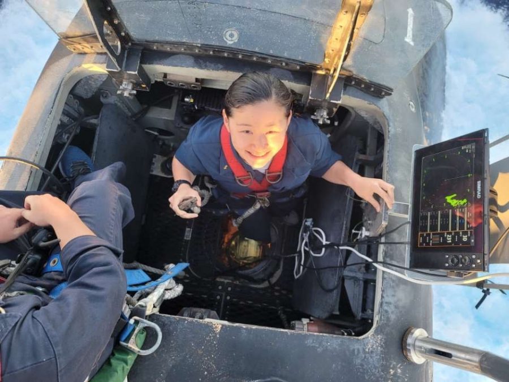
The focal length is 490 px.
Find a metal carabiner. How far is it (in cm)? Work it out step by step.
Location: (135, 333)
Edges: (135, 352), (149, 321)
Size in the image = sqrt((149 - 135)^2 + (352 - 321)^2) = 34 px
True size ≈ 8.2 cm
Depth = focal length * true size / size in the image = 490 * 8.2 / 34 = 118.2 cm
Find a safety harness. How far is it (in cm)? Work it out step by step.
Location: (249, 177)
Edges: (223, 124), (264, 207)
Size in the image = sqrt((264 - 223)^2 + (207 - 124)^2) = 93 px
True size ≈ 27.3 cm
Depth = focal length * true size / size in the image = 490 * 27.3 / 93 = 143.8 cm
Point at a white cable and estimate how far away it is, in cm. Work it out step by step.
Location: (307, 248)
Edges: (295, 279), (316, 227)
Size in the image = sqrt((316 - 295)^2 + (279 - 227)^2) = 56 px
True size ≈ 20.3 cm
Depth = focal length * true size / size in the image = 490 * 20.3 / 56 = 177.6 cm
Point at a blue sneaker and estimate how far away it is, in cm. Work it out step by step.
Location: (75, 163)
Edges: (60, 161), (93, 164)
Size in the image = sqrt((93 - 60)^2 + (164 - 161)^2) = 33 px
True size ≈ 10.9 cm
Depth = focal length * true size / size in the image = 490 * 10.9 / 33 = 161.8 cm
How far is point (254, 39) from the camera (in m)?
1.39
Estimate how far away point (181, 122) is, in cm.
181.7
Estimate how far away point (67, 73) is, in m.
1.49
